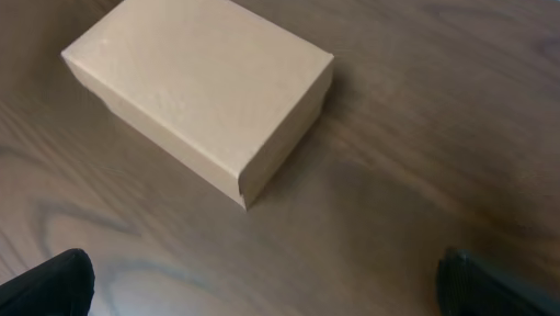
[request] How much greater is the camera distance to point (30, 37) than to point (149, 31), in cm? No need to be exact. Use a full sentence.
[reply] Subtracting the depth of point (149, 31) from that of point (30, 37) gives 13 cm.
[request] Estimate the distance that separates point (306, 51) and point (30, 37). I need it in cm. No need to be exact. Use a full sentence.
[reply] The real-world distance between point (306, 51) and point (30, 37) is approximately 37 cm.
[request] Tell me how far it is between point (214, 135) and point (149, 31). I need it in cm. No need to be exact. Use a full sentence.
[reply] Point (149, 31) lies at a distance from point (214, 135) of about 12 cm.
